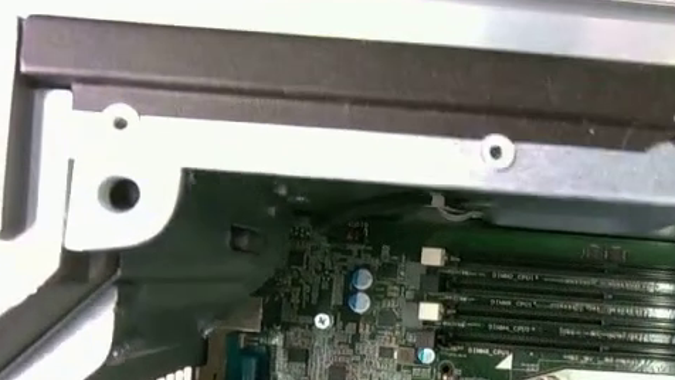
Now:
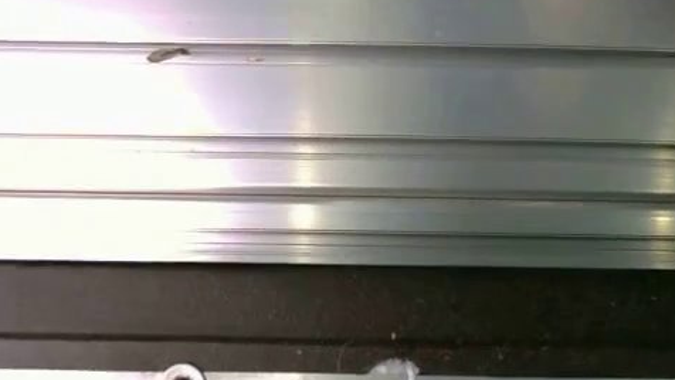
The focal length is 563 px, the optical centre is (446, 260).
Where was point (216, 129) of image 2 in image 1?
hidden
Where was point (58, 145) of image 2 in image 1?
hidden
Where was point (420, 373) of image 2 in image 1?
out of view
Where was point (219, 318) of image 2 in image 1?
[533, 97]
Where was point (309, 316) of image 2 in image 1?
[606, 101]
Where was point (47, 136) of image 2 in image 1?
hidden
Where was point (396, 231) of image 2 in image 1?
hidden
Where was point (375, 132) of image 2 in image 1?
hidden
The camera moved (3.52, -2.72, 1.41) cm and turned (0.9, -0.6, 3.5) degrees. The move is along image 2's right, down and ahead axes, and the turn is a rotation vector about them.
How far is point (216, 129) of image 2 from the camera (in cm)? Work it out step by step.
Same point in image 1: hidden, so can't triangulate
Estimated depth ≈ 23.6 cm
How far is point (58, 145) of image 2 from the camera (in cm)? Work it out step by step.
Same point in image 1: hidden, so can't triangulate
Estimated depth ≈ 23.7 cm
